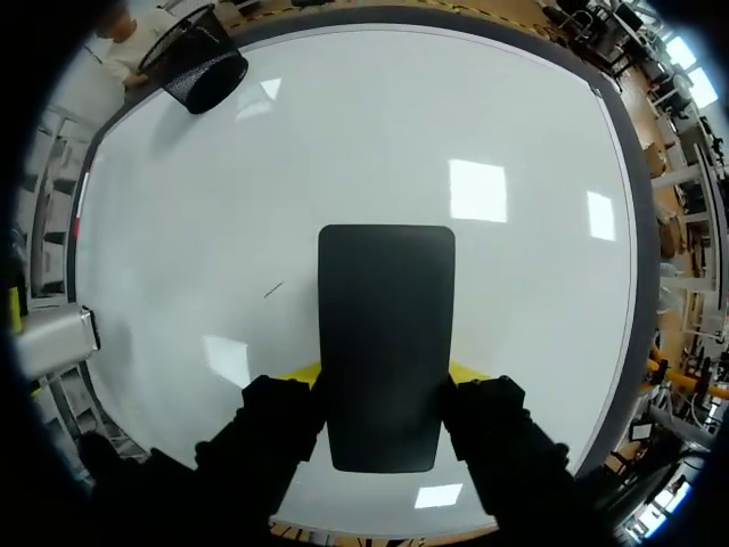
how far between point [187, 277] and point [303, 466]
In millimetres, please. Approximately 194 millimetres.
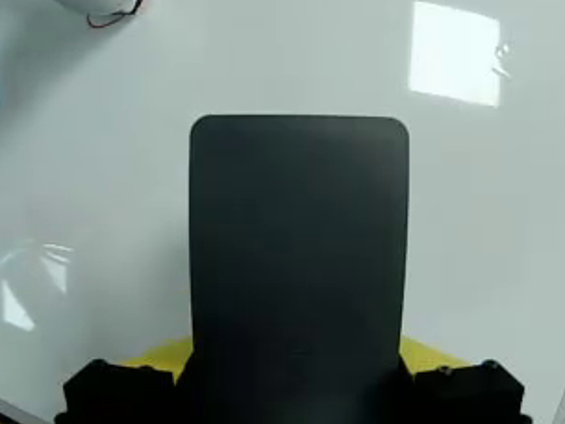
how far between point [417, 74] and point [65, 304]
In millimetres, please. Approximately 246 millimetres.
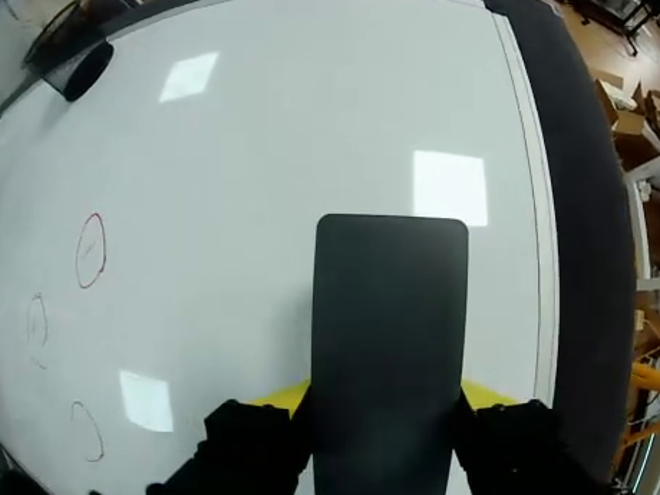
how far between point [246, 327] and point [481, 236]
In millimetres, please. Approximately 151 millimetres.
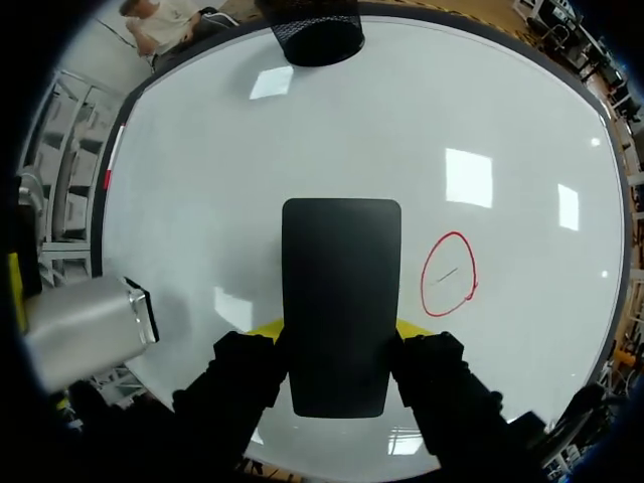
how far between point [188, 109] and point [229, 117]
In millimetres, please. Approximately 87 millimetres.
